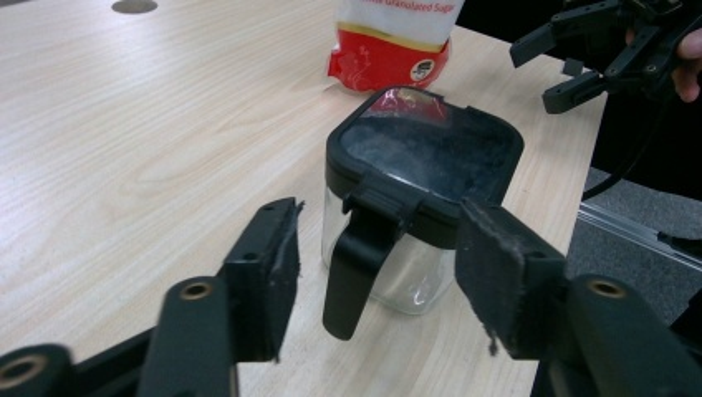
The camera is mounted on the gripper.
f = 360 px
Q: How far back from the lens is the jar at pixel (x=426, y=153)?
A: 14.7cm.
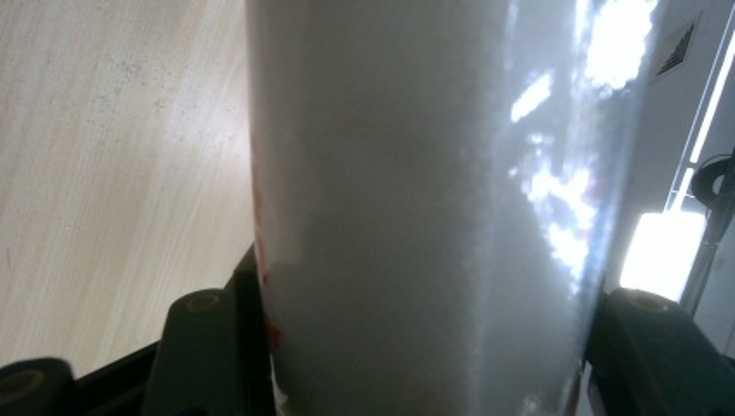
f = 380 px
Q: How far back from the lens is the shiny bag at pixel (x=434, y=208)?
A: 5.2cm.
